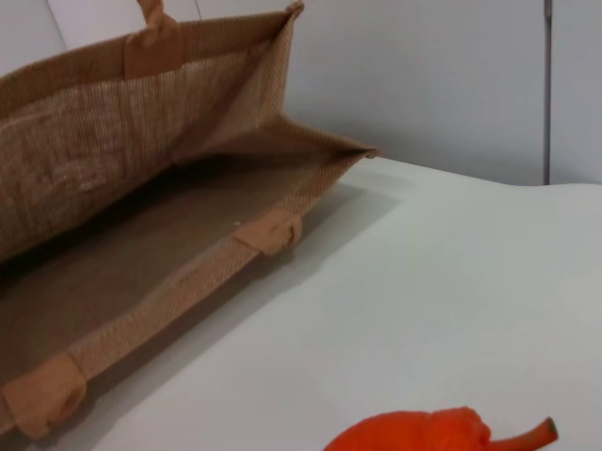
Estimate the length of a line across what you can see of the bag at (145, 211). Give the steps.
Physical span ≈ 17.0 cm
Edges: (31, 64), (208, 293)
Span in the image = √((208 − 31)² + (293 − 64)²) = 289 px
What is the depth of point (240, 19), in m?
0.383
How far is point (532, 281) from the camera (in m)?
0.326
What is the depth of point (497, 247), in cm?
35.9
